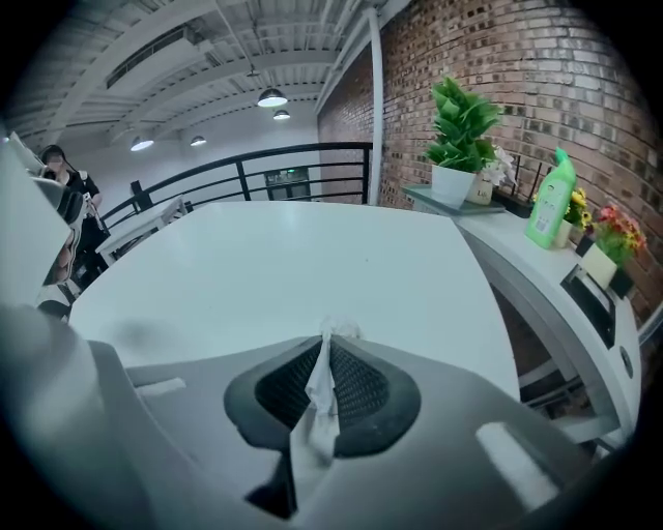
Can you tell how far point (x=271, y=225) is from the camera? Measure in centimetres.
About 29.0cm from the camera.
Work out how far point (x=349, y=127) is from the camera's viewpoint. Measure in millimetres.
It's about 2069mm away.
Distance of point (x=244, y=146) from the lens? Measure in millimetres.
It's roughly 3889mm from the lens.
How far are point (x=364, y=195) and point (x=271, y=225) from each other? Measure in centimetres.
approx 168.2cm
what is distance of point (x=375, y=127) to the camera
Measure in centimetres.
Close to 118.6cm.
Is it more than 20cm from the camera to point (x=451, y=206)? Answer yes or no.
Yes.
